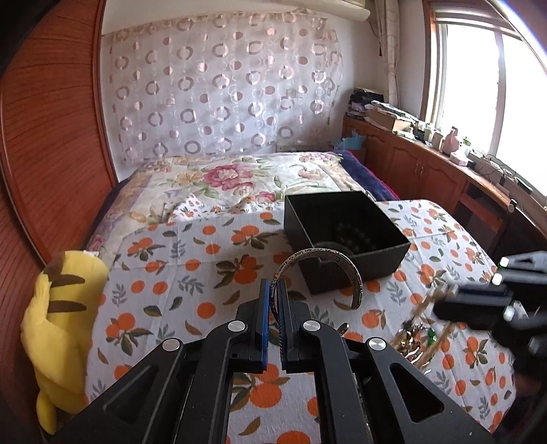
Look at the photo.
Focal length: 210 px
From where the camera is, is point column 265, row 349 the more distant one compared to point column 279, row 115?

No.

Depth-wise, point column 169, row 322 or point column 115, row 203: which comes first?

point column 169, row 322

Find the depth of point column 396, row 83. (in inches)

56.9

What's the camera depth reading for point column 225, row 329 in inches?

3.0

